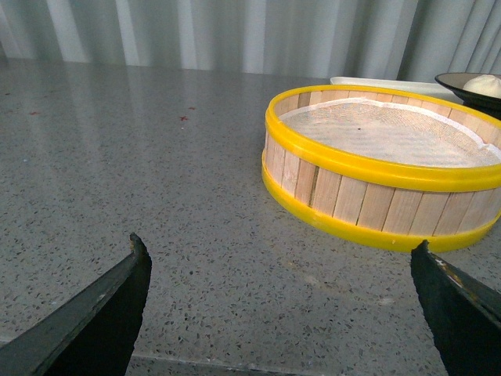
the yellow-rimmed wooden steamer basket near 369,201 distance to camera	21.0 centimeters
lateral correction for the yellow-rimmed wooden steamer basket near 369,201	right
the plate near 489,105 lateral offset from jaws	28.4 centimeters right
the plate near 489,105 depth estimate	38.0 centimeters
